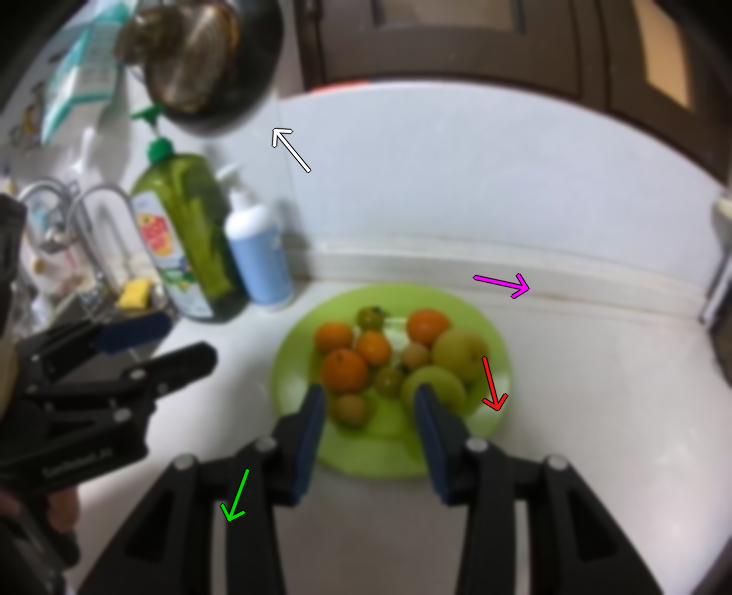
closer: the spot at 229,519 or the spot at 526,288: the spot at 229,519
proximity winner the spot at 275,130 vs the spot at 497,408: the spot at 497,408
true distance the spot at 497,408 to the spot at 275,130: 37.3 cm
